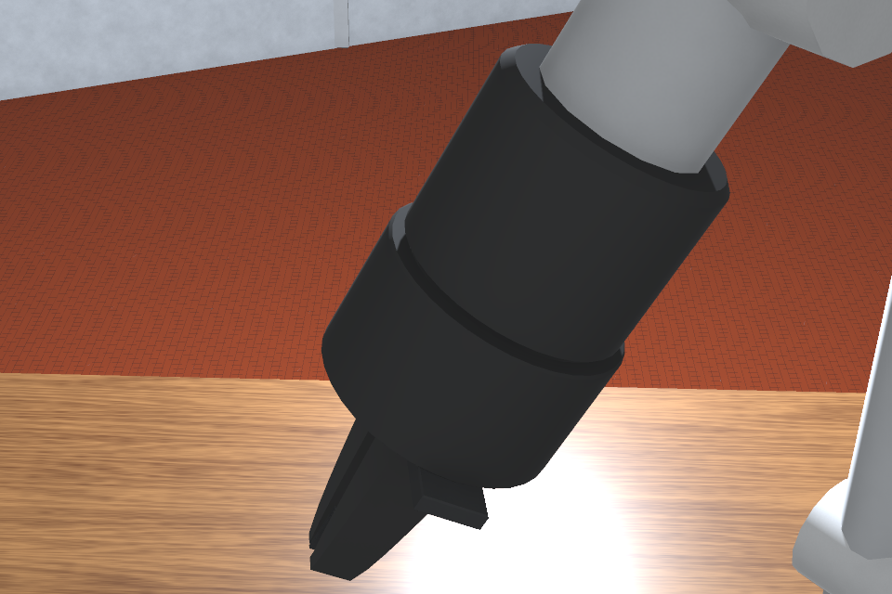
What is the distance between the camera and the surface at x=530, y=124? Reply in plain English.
33.3 centimetres or so.
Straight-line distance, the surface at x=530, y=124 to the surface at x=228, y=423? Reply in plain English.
That's roughly 80.8 centimetres.
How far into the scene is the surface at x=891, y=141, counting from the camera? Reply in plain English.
I'd estimate 337.4 centimetres.
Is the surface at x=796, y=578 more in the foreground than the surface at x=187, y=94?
yep
